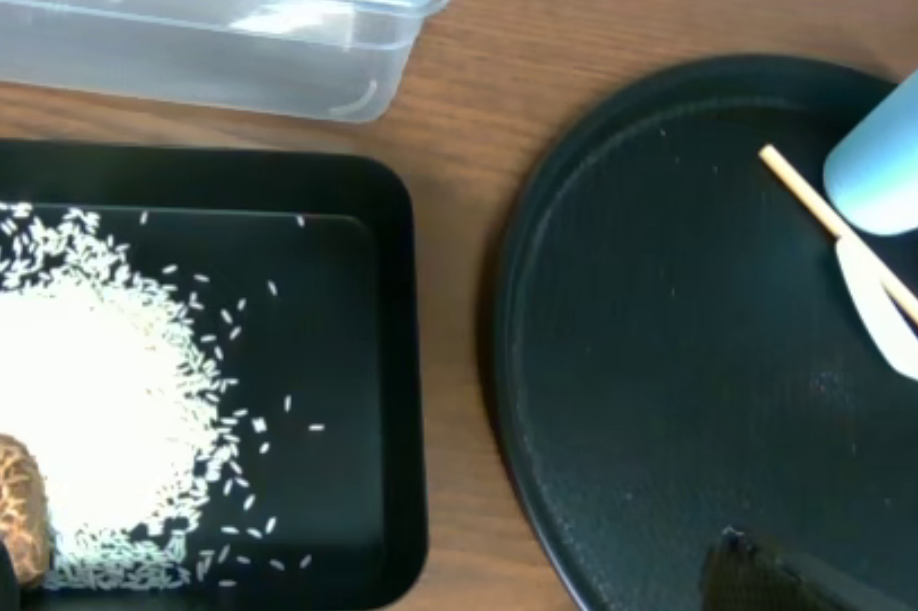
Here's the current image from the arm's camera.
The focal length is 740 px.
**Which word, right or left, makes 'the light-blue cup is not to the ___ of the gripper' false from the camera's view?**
Right.

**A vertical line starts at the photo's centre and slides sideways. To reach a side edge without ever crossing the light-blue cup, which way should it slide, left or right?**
Left.

